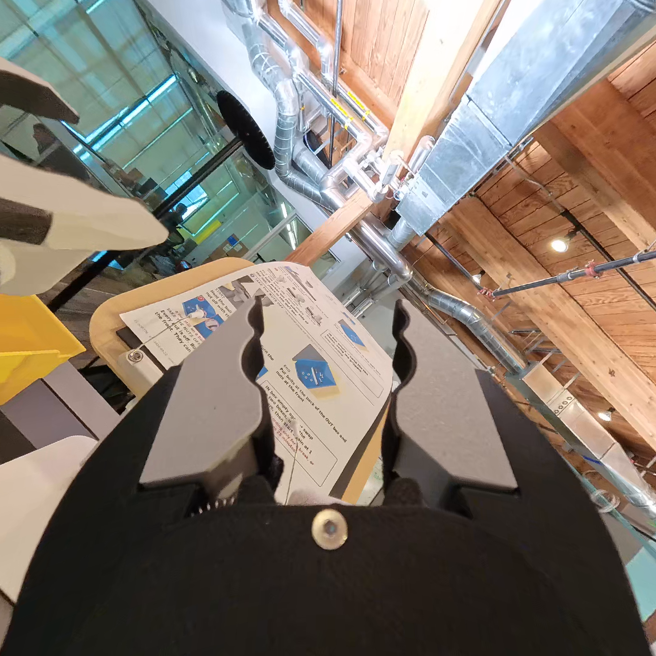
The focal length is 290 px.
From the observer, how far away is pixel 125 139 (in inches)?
193.03

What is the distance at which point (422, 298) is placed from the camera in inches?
139.77

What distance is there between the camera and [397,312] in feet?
0.420

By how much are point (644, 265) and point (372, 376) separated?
2738 mm

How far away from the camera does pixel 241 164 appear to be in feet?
13.881

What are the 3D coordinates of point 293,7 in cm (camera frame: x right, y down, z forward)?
(-27.9, -254.7, 234.4)

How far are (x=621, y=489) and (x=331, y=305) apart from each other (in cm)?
435.7

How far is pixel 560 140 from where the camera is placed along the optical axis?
5.126 ft

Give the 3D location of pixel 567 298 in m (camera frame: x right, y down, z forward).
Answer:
(2.266, -0.274, 2.769)

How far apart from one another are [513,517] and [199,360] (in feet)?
0.291

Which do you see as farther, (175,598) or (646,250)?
(646,250)

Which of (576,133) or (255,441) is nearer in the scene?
(255,441)

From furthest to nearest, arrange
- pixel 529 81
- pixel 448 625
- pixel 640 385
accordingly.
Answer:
pixel 640 385, pixel 529 81, pixel 448 625

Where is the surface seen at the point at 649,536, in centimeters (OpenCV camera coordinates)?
(488.3, 318.0, 441.4)

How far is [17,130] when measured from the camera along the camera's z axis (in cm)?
379.0

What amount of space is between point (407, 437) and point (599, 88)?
2.399 metres

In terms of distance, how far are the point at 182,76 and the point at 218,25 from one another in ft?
7.917

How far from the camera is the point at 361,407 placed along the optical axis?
0.402 meters

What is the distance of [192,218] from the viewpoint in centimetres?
462.1

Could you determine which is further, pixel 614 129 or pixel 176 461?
pixel 614 129

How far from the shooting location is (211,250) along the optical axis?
15.510ft

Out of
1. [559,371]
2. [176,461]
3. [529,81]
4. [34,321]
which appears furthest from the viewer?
[559,371]

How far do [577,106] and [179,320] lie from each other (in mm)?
2221
